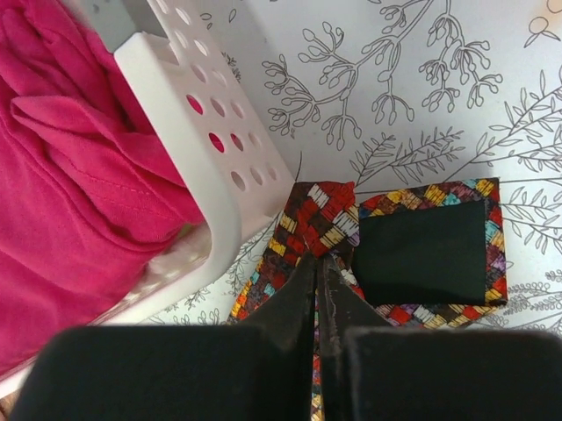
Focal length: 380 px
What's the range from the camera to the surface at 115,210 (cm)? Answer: approximately 15 cm
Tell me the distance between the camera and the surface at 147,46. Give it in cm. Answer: approximately 10 cm
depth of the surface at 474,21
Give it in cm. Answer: approximately 14 cm
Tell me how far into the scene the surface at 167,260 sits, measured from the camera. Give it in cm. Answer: approximately 16 cm
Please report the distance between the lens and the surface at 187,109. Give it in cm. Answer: approximately 10 cm
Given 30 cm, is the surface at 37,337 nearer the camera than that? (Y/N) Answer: Y
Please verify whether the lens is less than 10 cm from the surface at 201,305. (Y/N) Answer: N
